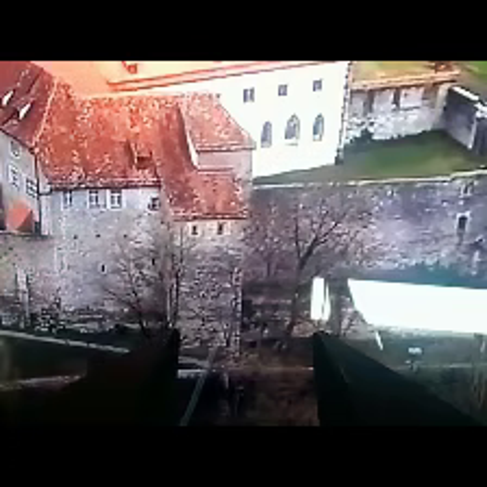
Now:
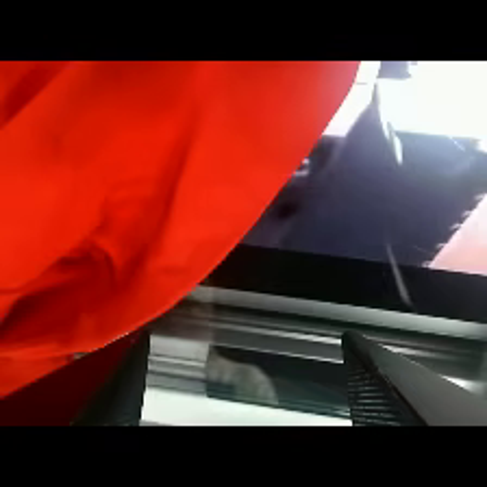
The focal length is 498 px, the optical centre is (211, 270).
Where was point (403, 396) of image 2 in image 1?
on the gripper
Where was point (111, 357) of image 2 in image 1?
on the gripper
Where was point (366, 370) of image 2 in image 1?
on the gripper
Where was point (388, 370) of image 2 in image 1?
on the gripper
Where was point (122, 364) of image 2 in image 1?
on the gripper
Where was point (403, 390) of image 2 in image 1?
on the gripper
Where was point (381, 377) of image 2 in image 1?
on the gripper
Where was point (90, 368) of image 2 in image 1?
on the gripper
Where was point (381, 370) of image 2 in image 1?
on the gripper
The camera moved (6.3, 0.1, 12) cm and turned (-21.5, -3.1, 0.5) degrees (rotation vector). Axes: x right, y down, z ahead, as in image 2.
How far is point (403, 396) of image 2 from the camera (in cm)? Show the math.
Match in image 1: it moves with the camera, so can't triangulate
Estimated depth ≈ 12.0 cm
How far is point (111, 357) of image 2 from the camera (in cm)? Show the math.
Match in image 1: it moves with the camera, so can't triangulate
Estimated depth ≈ 13.6 cm
